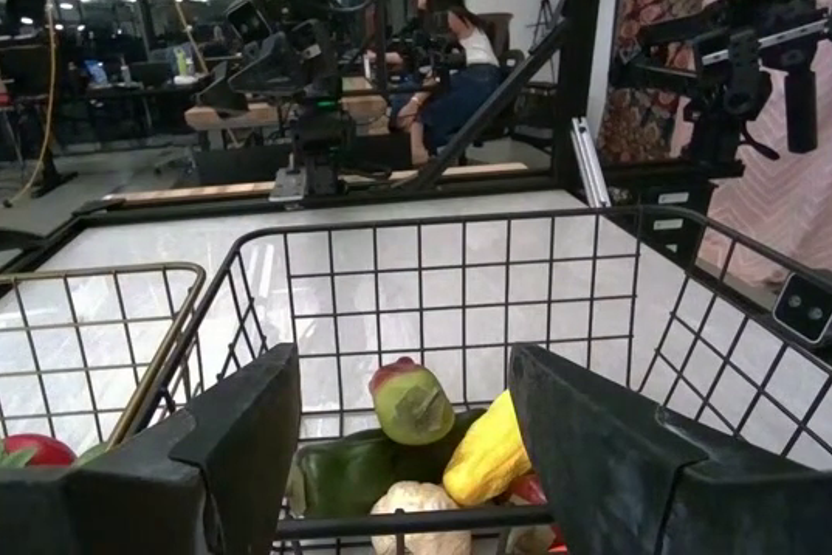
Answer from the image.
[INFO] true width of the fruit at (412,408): 3.4 centimetres.
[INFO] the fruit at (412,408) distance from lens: 23.9 centimetres.
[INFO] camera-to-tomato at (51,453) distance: 23.9 centimetres.
